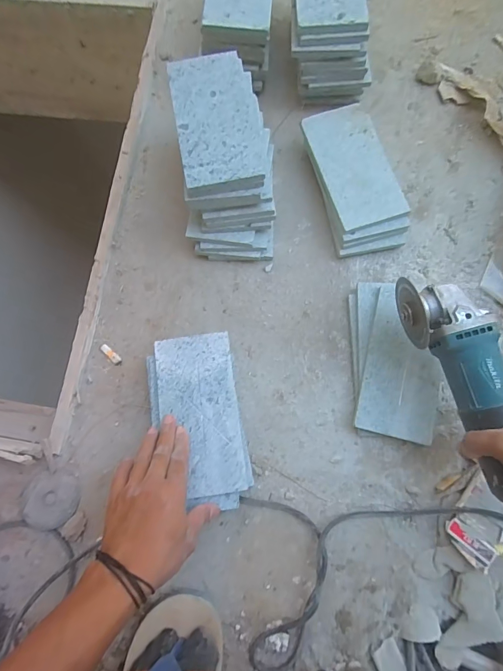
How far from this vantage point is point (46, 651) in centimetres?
29.0

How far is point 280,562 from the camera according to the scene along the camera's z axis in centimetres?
47.9

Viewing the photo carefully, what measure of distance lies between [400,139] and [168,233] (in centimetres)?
41.0

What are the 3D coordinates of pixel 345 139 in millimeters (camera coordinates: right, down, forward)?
(141, -293, 568)

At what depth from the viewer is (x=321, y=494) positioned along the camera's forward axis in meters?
0.500

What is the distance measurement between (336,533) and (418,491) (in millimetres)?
120

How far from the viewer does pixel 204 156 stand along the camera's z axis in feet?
1.573

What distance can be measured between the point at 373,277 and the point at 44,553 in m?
0.585

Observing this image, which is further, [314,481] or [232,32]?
[232,32]

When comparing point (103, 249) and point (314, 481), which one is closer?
point (314, 481)

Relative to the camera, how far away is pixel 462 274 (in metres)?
0.561

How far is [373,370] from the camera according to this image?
1.654 ft

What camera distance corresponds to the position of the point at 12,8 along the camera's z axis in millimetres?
724

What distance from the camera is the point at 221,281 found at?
58.1 centimetres

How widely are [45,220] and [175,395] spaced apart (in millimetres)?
1490

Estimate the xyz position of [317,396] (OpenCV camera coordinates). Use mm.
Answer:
(92, 85, 529)

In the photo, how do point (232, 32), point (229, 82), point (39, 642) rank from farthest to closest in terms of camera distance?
point (232, 32), point (229, 82), point (39, 642)

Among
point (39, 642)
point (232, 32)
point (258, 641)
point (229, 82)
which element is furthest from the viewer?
point (232, 32)

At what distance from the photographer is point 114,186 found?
1.976 ft

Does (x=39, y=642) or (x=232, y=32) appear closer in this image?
(x=39, y=642)

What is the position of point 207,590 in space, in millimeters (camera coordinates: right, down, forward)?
(-55, 317, 471)

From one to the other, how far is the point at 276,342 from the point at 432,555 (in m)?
0.331

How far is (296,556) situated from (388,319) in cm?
33.2
